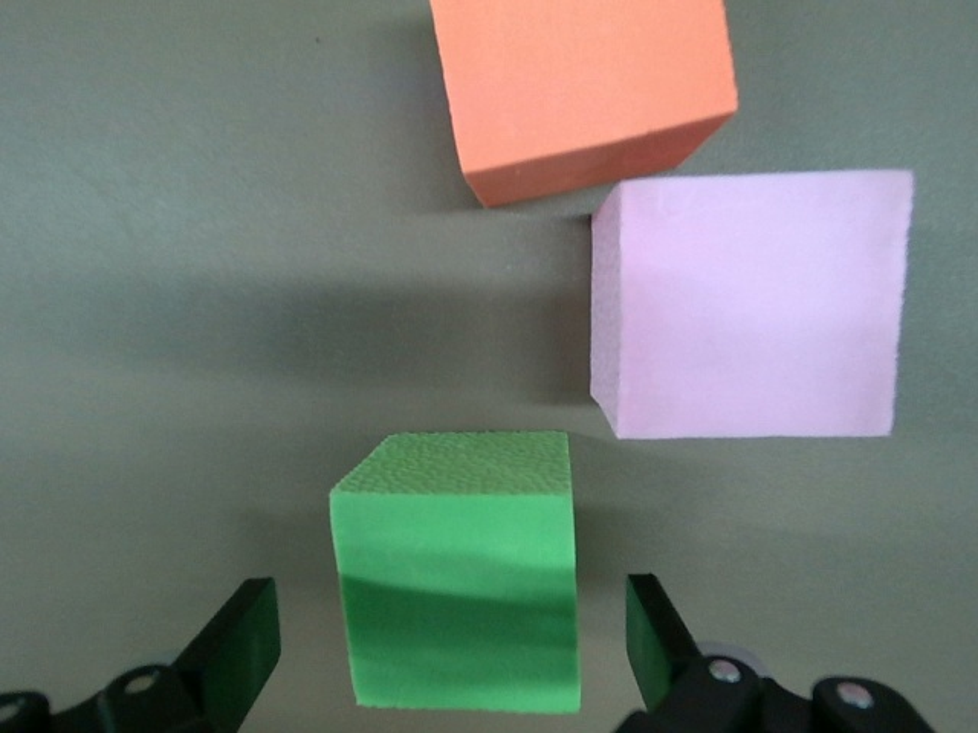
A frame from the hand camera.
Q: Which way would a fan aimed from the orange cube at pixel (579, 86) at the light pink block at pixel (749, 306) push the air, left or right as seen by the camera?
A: Right
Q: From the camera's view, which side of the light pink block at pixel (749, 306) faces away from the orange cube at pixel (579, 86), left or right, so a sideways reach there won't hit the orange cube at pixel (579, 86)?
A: Right
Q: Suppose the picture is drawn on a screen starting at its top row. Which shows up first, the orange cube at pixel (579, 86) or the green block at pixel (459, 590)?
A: The orange cube
